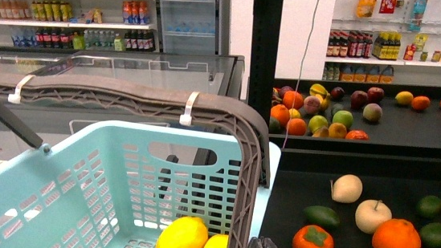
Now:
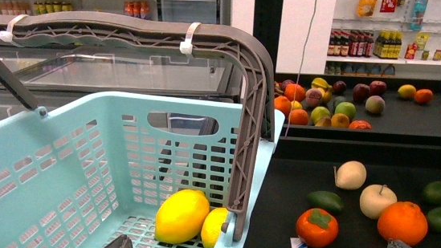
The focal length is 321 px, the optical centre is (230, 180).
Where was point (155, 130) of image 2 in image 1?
[155, 159]
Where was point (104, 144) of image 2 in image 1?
[105, 172]
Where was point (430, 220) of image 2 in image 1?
[423, 236]
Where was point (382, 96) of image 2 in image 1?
[380, 103]
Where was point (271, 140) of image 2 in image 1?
[267, 187]
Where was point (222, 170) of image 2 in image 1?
[220, 199]
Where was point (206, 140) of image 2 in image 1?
[204, 170]
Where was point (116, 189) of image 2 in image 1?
[117, 214]
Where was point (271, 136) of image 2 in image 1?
[266, 183]
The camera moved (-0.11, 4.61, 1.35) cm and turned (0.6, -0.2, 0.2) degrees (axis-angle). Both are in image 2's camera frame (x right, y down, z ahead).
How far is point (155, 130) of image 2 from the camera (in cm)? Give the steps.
Same point in image 1: (155, 159)
Lens distortion: small
With the camera's turn undone = (155, 159) rotated by (-0.6, 0.2, -0.2) degrees = (156, 163)
Shift in y = 163 - 130 = 33 px
Pixels from centre = 163 - 180 = -17 px
Depth = (focal length × move down - pixels from centre × move ahead) / shift = (321 × 4.61 - (-17) × 1.35) / 33 = (1479.81 - (-22.95)) / 33 = 1502.76 / 33 = 45.5 cm
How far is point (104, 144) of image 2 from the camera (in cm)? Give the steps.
Same point in image 1: (105, 172)
Lens distortion: small
With the camera's turn undone = (105, 172) rotated by (-0.6, 0.2, -0.2) degrees = (106, 176)
Shift in y = 176 - 144 = 32 px
Pixels from centre = 176 - 180 = -4 px
Depth = (focal length × move down - pixels from centre × move ahead) / shift = (321 × 4.61 - (-4) × 1.35) / 32 = (1479.81 - (-5.4)) / 32 = 1485.21 / 32 = 46.4 cm
